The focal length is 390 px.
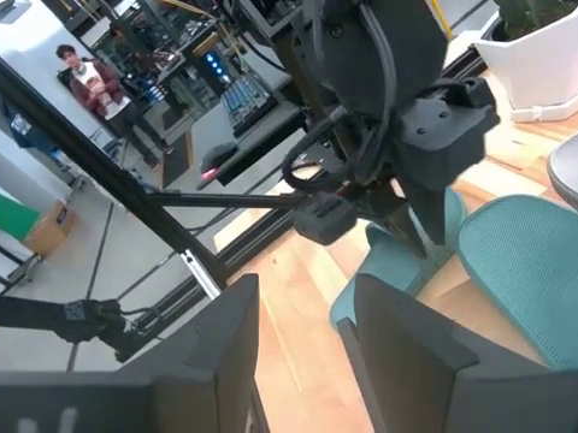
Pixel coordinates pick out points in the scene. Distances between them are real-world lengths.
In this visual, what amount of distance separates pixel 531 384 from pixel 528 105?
0.657m

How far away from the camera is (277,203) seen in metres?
0.770

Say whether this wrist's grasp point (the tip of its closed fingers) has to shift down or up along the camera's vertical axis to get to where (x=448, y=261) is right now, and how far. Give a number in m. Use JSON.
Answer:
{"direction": "down", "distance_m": 0.040}

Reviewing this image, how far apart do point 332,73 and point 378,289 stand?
14.2 centimetres

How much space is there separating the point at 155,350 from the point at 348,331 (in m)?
0.470

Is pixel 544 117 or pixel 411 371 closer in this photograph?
pixel 411 371

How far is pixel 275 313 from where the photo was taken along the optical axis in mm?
643

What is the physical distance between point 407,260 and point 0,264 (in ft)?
20.040

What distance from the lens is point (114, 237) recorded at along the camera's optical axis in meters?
4.308

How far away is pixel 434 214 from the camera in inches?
12.95

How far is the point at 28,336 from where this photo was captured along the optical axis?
3.804m

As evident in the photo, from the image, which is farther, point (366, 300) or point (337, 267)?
point (337, 267)

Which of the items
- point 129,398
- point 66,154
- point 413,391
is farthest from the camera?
point 66,154

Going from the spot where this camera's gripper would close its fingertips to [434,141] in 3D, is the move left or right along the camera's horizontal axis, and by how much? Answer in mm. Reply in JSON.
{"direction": "right", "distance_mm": 83}

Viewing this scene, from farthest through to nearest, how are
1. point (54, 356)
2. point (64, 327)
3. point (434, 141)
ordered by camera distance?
point (54, 356)
point (64, 327)
point (434, 141)

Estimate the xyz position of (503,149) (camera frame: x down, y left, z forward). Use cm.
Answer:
(-10.0, -32.3, 59.8)

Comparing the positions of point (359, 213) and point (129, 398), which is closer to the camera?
point (129, 398)

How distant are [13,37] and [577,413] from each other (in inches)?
238.63

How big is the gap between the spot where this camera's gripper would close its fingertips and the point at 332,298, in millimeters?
496

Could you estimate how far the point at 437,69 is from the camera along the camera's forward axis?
0.716ft

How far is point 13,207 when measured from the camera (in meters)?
5.358

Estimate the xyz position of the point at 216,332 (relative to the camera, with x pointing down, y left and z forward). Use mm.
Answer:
(21, 13, 70)

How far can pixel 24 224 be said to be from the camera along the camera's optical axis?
539.4 centimetres

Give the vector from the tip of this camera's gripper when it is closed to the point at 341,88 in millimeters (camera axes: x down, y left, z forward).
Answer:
(-87, -21, 99)

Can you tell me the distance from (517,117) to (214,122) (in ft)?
3.196

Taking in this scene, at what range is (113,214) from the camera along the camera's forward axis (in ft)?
16.319

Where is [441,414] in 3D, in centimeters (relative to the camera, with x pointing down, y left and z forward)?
(3.2, -2.5, 6.4)
